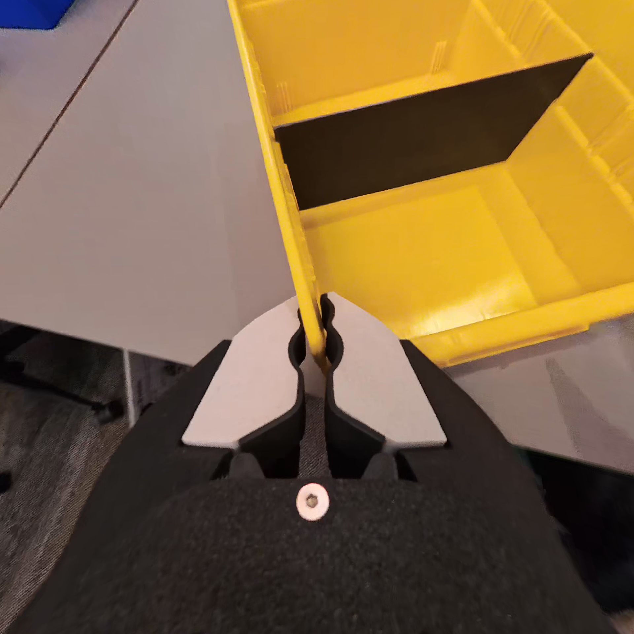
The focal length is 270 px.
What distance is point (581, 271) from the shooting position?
0.620 feet

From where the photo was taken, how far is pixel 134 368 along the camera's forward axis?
0.356 m

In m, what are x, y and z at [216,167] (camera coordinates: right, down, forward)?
(-0.098, -0.146, 0.260)

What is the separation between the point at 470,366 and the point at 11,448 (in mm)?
1354

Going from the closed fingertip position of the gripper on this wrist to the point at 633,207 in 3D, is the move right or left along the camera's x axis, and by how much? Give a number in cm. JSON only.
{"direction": "right", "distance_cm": 18.6}

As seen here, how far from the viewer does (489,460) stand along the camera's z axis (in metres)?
0.059

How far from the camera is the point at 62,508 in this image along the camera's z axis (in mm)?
801

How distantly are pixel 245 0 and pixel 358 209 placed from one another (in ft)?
0.555

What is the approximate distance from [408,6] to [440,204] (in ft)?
0.531

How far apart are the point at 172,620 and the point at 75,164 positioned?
0.389m

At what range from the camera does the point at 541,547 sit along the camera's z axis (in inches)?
1.84

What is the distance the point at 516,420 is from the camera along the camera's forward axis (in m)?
0.175

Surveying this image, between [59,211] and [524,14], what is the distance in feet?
1.370

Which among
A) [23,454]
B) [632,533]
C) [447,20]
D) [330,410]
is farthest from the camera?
[23,454]

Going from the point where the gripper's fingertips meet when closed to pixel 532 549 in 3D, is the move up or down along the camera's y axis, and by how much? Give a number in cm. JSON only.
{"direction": "down", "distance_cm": 5.1}

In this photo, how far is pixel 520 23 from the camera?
0.622 ft

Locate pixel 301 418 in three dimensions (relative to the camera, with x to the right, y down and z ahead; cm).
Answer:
(-0.4, 2.8, 7.5)

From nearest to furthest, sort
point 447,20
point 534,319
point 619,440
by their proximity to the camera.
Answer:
1. point 534,319
2. point 619,440
3. point 447,20

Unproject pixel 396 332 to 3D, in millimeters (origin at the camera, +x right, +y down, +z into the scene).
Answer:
(59, 12, 197)

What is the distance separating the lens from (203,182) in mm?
256

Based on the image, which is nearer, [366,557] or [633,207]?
[366,557]

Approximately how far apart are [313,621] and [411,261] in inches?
8.25

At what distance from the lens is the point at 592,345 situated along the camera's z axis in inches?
7.26

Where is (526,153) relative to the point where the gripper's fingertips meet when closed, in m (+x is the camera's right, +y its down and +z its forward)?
(0.164, -0.117, 0.064)

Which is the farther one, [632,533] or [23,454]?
[23,454]

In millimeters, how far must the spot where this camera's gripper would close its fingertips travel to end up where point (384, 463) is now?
96

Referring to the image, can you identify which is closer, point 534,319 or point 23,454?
point 534,319
